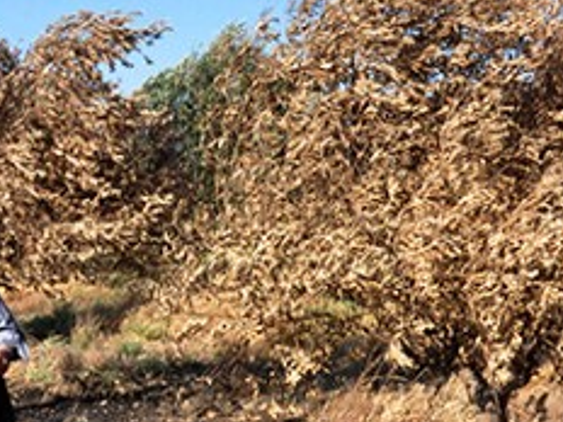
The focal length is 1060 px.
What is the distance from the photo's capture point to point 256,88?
4732 mm

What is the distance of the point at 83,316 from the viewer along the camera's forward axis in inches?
618

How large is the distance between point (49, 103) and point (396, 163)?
14.7 feet

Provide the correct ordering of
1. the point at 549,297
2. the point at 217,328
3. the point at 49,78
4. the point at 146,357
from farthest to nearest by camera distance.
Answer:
1. the point at 146,357
2. the point at 49,78
3. the point at 217,328
4. the point at 549,297

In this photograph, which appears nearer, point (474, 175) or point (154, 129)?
point (474, 175)

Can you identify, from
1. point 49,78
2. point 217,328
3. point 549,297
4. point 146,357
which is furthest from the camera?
point 146,357

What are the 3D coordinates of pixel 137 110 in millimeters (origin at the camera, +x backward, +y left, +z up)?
(-8312, 1135, 793)

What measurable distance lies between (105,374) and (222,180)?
6.48 metres

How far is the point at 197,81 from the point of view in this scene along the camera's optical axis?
12.7m

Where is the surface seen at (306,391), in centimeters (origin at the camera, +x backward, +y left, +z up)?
(-952, -23, -162)

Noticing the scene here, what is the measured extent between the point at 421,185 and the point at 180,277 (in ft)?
4.28

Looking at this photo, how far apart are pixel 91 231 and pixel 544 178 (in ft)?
15.5

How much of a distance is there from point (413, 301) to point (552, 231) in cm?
66

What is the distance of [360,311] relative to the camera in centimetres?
460

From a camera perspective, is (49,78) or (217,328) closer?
(217,328)

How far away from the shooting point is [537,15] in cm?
491

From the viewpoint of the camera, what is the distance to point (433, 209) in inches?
167

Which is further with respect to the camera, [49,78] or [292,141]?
[49,78]

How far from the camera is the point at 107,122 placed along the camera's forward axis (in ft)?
26.9

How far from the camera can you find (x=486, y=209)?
4293 millimetres

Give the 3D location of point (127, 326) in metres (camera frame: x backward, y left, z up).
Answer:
(-14.72, 2.14, -1.60)

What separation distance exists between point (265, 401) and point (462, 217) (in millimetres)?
4868

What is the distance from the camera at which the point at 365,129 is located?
449cm
